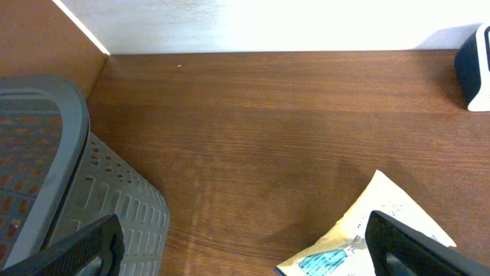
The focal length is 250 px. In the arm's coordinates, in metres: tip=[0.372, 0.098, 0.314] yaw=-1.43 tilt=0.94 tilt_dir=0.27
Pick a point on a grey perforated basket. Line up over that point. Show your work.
Grey perforated basket: pixel (69, 182)
Where the gripper would land: (280, 256)
Gap right in the picture ~ -0.135 m
Gap up in the picture ~ 0.036 m
Picture right, in the arm's axes = (cos(yaw), sin(yaw)) = (cos(-1.43), sin(-1.43)) = (0.140, -0.990)
Picture up, in the arm's axes = (-sin(yaw), cos(yaw)) = (0.990, 0.140)
Move = gap right * picture right + gap up * picture up = -0.135 * (0.140, -0.990) + 0.036 * (0.990, 0.140) = (0.017, 0.139) m
New position = tip + move = (0.372, 0.098) + (0.017, 0.139) = (0.389, 0.237) m
Distance to move = sqrt(0.017**2 + 0.139**2) = 0.140 m
Lined up before the move (within 0.02 m)? 0.140 >= 0.02, so no
